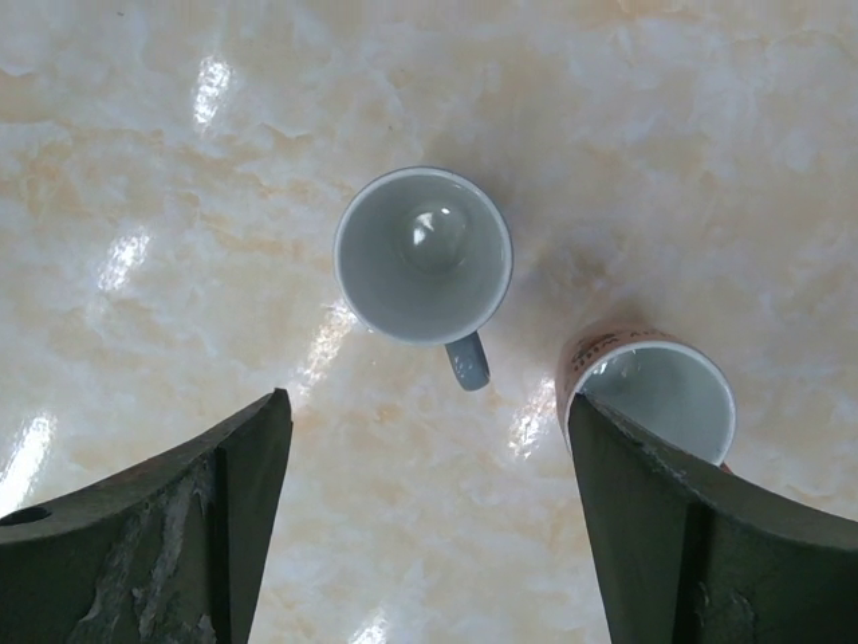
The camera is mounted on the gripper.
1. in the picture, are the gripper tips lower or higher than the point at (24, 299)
lower
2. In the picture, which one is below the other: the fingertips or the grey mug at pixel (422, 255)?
the fingertips
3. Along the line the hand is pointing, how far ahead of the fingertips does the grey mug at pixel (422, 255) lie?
5.7 inches
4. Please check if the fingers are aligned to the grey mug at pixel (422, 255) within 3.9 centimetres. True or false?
false
